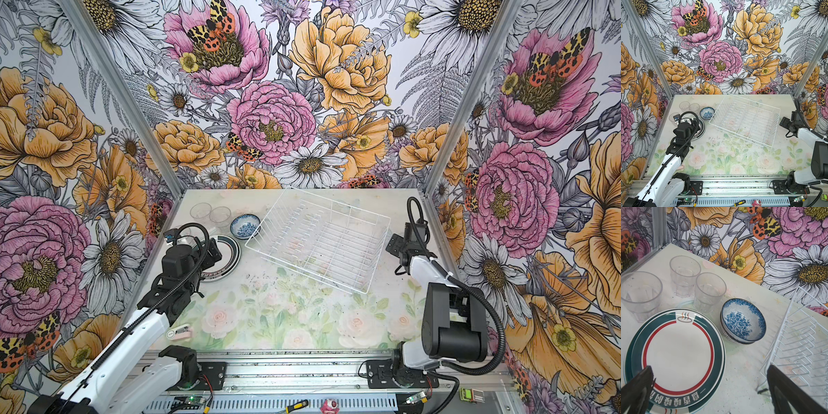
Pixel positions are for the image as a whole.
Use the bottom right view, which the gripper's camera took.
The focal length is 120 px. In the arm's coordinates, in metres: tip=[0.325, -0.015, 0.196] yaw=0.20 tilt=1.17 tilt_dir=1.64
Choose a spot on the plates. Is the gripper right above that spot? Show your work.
Plates: at (678, 355)
Where the gripper would land: (685, 393)
Offset right in the image ≈ -0.021 m
Offset up in the image ≈ 0.062 m
Image right, in the arm's axes = (cos(yaw), sin(yaw)) = (cos(0.20), sin(0.20)) = (0.980, 0.199)
Image up, in the arm's axes = (-sin(yaw), cos(yaw)) = (-0.199, 0.980)
Move = offset right × image right + offset up × image up = -0.021 × (0.980, 0.199) + 0.062 × (-0.199, 0.980) = (-0.033, 0.057) m
Goal = tip + move = (0.325, -0.015) + (-0.033, 0.057) = (0.292, 0.042) m
Distance to move = √((-0.033)² + 0.057²) = 0.066 m
Lined up (within 0.02 m)? 0.066 ≥ 0.02, so no
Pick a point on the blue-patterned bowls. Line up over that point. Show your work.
Blue-patterned bowls: at (743, 321)
Where the gripper would land: (685, 393)
Offset right in the image ≈ 0.147 m
Offset up in the image ≈ 0.163 m
Image right, in the arm's axes = (cos(yaw), sin(yaw)) = (cos(0.20), sin(0.20)) = (0.980, 0.199)
Image up, in the arm's axes = (-sin(yaw), cos(yaw)) = (-0.199, 0.980)
Move = offset right × image right + offset up × image up = 0.147 × (0.980, 0.199) + 0.163 × (-0.199, 0.980) = (0.112, 0.189) m
Goal = tip + move = (0.325, -0.015) + (0.112, 0.189) = (0.437, 0.174) m
Distance to move = √(0.112² + 0.189²) = 0.220 m
Lined up before the move (within 0.02 m)? 0.220 ≥ 0.02, so no
